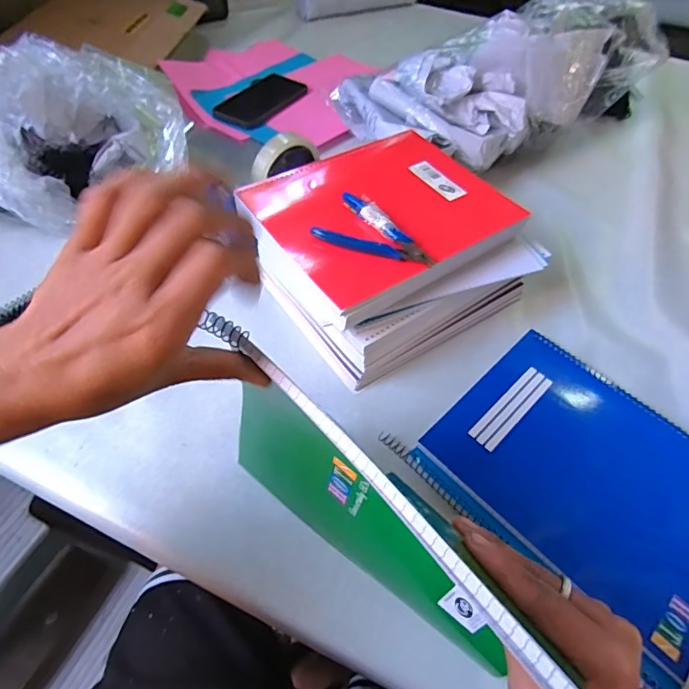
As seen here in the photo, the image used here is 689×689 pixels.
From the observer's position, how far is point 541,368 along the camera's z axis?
475mm

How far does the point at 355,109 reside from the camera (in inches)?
27.39

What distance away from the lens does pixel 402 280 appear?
42.2 cm

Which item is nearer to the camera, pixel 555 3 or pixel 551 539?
pixel 551 539

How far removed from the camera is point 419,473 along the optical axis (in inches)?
15.99

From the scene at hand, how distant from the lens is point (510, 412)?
0.441m

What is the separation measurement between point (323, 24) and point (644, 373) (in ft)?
3.149

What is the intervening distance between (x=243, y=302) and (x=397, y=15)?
35.76 inches

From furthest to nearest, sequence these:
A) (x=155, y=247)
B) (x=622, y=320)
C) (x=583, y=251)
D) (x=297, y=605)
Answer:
(x=583, y=251)
(x=622, y=320)
(x=297, y=605)
(x=155, y=247)

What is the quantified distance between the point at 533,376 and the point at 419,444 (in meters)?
0.148

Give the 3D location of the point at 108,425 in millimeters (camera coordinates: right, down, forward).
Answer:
(-221, 76, 425)

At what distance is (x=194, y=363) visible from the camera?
23.2 centimetres

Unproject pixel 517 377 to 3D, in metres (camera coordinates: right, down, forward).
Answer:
(0.178, 0.034, 0.466)

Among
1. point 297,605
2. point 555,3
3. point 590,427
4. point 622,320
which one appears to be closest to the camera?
point 297,605

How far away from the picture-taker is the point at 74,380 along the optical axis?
0.196 meters

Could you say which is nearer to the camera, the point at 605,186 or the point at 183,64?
the point at 605,186

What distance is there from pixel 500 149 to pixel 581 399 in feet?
1.225

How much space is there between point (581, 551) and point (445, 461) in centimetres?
12.7

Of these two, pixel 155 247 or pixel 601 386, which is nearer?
pixel 155 247

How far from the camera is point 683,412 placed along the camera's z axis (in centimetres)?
47.2

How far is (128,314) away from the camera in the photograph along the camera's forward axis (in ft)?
0.622

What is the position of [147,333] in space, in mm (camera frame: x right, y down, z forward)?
(-83, -5, 191)

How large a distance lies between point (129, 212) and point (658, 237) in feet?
2.296
